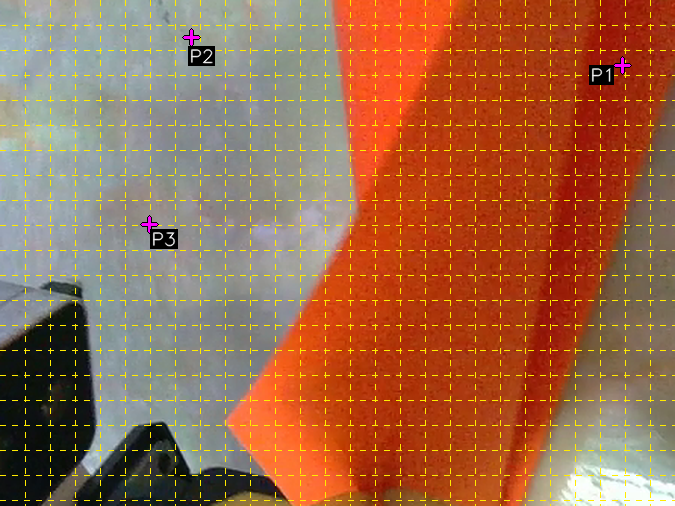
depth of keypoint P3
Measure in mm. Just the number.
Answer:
238
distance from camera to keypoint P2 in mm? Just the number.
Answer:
188
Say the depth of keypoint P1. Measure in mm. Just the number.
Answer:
84
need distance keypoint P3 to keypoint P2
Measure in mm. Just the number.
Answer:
80
